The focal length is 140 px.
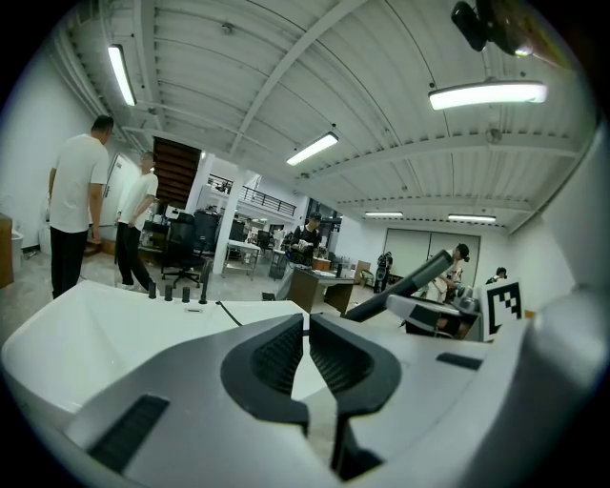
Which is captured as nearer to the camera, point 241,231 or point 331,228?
point 241,231

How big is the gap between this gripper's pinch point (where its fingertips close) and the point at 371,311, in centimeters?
15.9

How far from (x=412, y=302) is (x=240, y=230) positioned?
391.2 cm

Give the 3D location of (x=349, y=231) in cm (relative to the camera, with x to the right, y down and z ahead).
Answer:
(187.2, -53.7, 561.0)

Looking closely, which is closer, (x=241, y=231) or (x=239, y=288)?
(x=239, y=288)

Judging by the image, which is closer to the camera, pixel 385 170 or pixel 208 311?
pixel 208 311

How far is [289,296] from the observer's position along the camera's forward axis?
1879 mm

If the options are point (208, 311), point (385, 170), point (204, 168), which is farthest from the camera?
point (204, 168)

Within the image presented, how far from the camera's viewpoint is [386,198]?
3736mm

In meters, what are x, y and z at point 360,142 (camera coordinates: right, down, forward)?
(0.954, -1.681, 1.984)

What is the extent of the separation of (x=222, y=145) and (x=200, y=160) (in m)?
0.902

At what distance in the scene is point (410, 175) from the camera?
7.771 ft

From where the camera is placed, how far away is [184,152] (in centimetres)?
265.2

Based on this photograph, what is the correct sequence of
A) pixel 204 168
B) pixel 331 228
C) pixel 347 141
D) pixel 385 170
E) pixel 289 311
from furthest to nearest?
pixel 331 228, pixel 204 168, pixel 385 170, pixel 347 141, pixel 289 311

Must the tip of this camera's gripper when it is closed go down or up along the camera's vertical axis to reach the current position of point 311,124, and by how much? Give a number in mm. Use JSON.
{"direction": "up", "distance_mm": 1934}

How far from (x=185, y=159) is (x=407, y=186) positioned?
5.564 metres

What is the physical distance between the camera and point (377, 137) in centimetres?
176.2

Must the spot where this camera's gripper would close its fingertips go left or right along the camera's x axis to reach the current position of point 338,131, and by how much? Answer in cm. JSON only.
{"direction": "right", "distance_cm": 55.7}

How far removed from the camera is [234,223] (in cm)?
348.0

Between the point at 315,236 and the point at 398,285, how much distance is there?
1.971 metres

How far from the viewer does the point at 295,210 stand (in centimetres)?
602.0

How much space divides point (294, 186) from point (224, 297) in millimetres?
3346

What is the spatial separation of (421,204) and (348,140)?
2.550 metres

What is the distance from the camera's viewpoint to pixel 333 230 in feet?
18.215

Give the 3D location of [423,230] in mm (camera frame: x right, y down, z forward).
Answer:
(4279, -507, 4210)

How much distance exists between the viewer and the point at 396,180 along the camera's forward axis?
272.5cm

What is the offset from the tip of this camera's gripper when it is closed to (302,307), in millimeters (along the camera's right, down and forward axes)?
(-9, 710, 1550)
